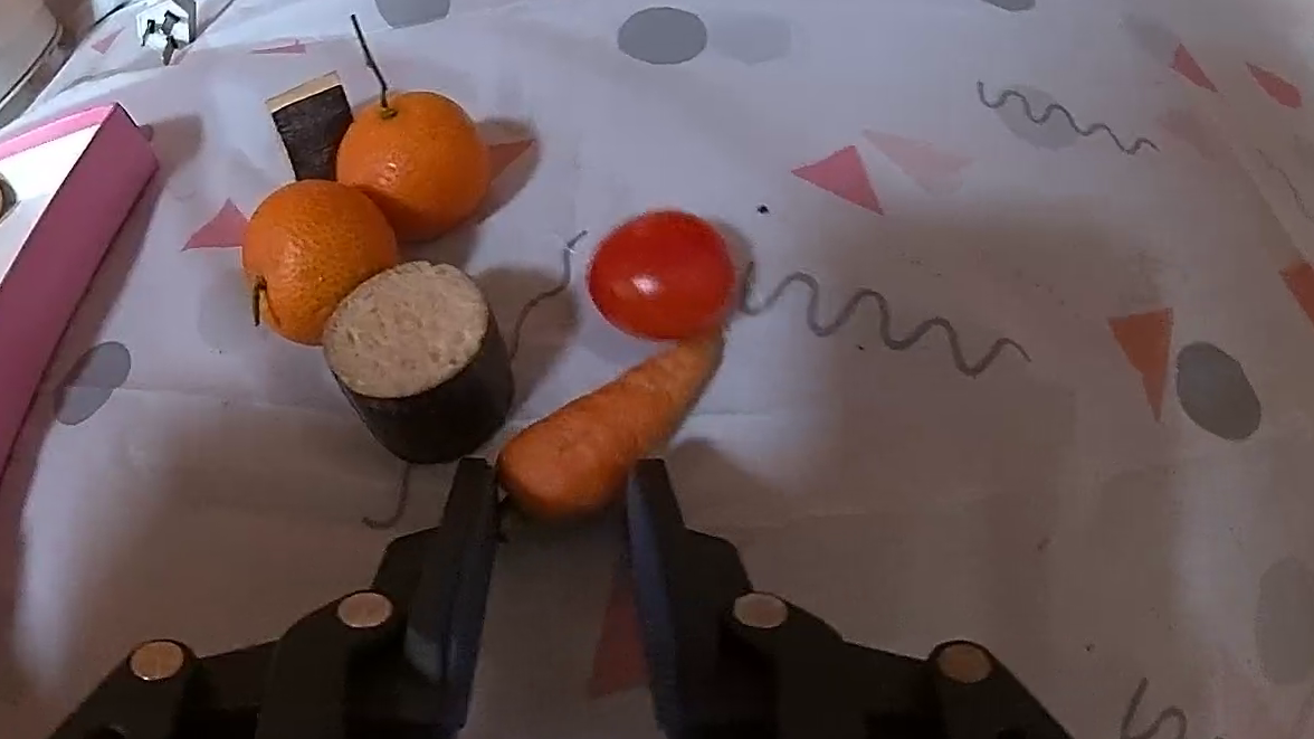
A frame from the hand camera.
### Quick check: width of the red tomato, in inches?
roughly 1.2 inches

### Camera distance of the red tomato, in inches?
Approximately 5.4 inches.

### How far into the scene is the carrot, counting from the camera, in inches?
4.7 inches, roughly.

